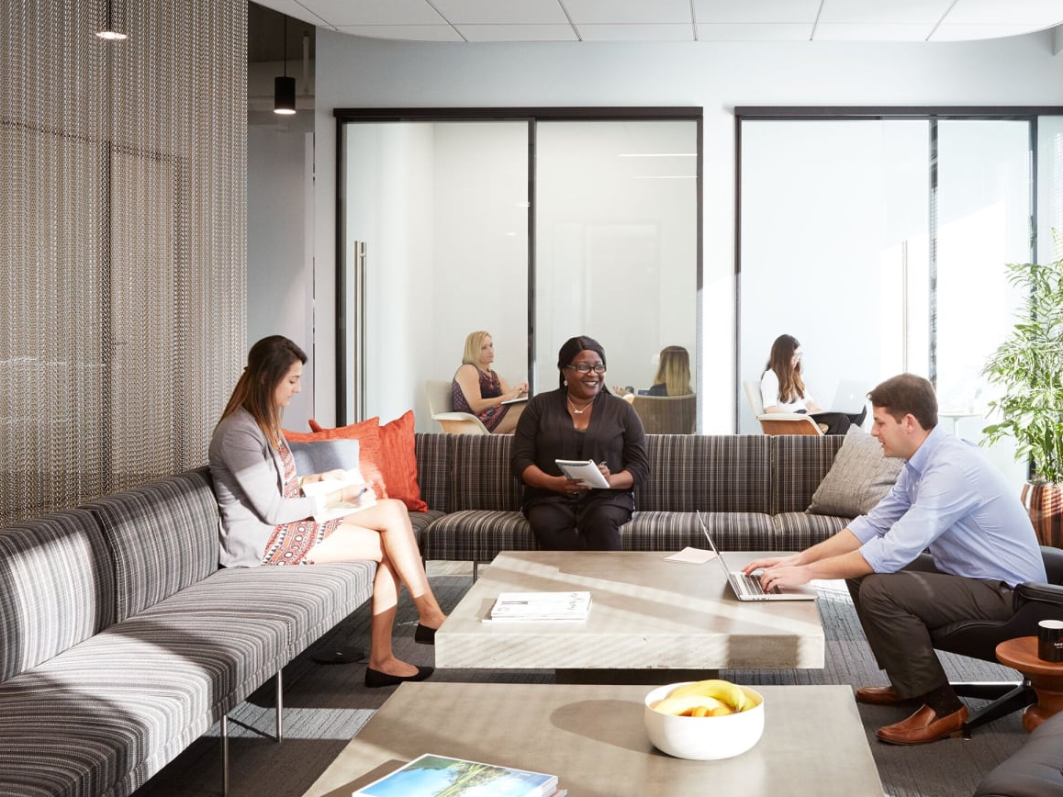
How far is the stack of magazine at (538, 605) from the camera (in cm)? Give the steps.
Opposite edges: (492, 607), (591, 606)
True size ~ 28.0 cm
Apparent size = sqrt((591 - 492)**2 + (607 - 606)**2) = 99 px
Focal length ~ 1120 px
Depth = focal length * true size / apparent size = 1120 * 28.0 / 99 = 316.8 cm
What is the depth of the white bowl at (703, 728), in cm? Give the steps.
Opposite edges: (644, 720), (765, 720)
True size ~ 22.3 cm
Apparent size = 765 - 644 = 121 px
Depth = focal length * true size / apparent size = 1120 * 22.3 / 121 = 206.4 cm
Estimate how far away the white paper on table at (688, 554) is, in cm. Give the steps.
Opposite edges: (670, 553), (715, 558)
True size ~ 16.0 cm
Apparent size = sqrt((715 - 670)**2 + (558 - 553)**2) = 45 px
Depth = focal length * true size / apparent size = 1120 * 16.0 / 45 = 398.2 cm
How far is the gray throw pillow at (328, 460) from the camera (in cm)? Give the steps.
Opposite edges: (289, 449), (359, 448)
True size ~ 28.6 cm
Apparent size = sqrt((359 - 289)**2 + (449 - 448)**2) = 70 px
Depth = focal length * true size / apparent size = 1120 * 28.6 / 70 = 457.6 cm
